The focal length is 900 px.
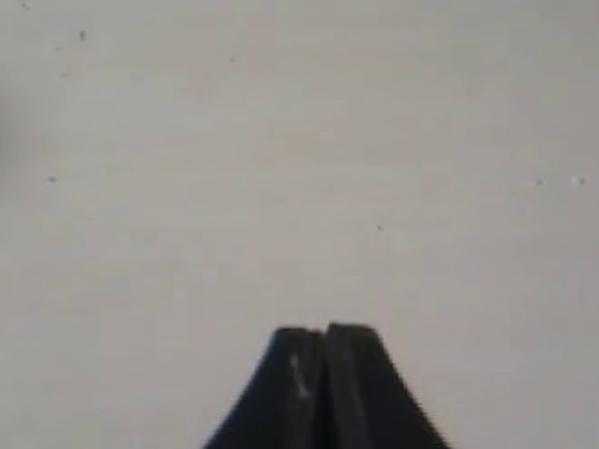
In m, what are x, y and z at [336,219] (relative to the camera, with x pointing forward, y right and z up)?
(0.389, 0.016, 0.002)

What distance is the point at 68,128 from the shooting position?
435mm

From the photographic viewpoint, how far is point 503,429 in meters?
0.32

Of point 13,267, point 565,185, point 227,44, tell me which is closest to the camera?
point 13,267

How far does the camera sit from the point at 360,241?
380mm

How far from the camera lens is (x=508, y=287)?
36.1 cm

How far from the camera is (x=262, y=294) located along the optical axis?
360mm

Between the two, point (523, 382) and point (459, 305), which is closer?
point (523, 382)

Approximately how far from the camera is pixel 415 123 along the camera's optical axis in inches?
17.21

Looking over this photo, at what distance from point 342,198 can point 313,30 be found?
0.455ft

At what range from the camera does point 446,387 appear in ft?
1.08

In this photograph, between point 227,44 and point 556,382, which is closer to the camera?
point 556,382

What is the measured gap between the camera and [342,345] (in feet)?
0.36

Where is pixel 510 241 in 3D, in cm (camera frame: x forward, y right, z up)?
(37.9, 8.9, -0.7)

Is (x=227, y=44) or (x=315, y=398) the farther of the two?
(x=227, y=44)

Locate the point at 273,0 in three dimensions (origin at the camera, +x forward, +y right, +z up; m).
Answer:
(0.519, -0.016, 0.131)

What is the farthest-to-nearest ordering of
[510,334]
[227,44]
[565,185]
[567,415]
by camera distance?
[227,44] > [565,185] > [510,334] > [567,415]

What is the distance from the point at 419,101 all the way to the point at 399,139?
1.28 inches

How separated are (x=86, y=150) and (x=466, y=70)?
7.81 inches

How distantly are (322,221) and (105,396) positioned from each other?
0.12 metres

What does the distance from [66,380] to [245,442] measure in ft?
0.85

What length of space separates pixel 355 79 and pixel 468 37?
0.249 ft

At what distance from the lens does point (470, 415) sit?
1.050 feet
